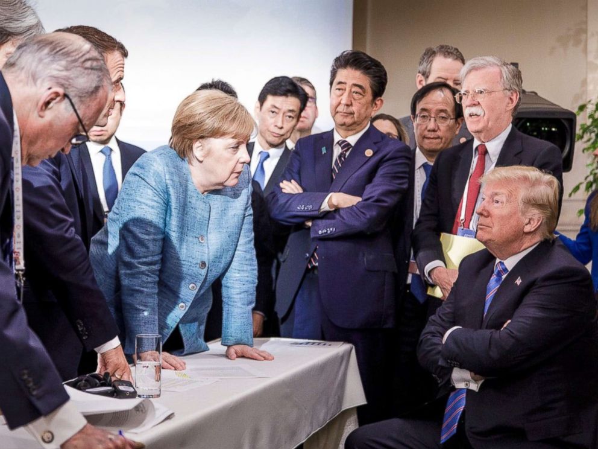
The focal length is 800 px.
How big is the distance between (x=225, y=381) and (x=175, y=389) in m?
0.17

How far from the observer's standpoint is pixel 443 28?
6215 millimetres

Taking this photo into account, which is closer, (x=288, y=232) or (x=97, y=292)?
(x=97, y=292)

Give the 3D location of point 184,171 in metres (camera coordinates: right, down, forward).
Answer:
(-0.34, -0.16, 2.38)

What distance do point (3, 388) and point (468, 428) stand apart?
1.52 m

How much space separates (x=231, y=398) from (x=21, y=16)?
1.15 metres

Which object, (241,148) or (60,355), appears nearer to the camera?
(60,355)

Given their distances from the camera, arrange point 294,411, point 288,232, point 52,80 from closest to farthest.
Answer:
point 52,80
point 294,411
point 288,232

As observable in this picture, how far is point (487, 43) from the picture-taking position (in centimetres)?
607

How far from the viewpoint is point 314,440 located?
2645 mm

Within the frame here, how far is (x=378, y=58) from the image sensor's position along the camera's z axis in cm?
641

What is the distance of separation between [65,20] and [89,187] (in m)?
0.74

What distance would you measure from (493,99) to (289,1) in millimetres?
1599

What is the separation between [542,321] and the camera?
2.30 metres

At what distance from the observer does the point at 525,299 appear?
2.37 m

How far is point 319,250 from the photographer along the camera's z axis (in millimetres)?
3104

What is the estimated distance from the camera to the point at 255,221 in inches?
133

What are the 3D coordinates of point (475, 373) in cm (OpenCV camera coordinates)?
(52, 44, 236)

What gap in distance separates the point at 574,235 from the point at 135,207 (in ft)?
14.2

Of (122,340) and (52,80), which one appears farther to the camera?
(122,340)

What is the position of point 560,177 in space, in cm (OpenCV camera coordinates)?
(98, -18, 298)

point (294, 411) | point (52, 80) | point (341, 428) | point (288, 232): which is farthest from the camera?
point (288, 232)

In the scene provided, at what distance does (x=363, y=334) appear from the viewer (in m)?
3.11
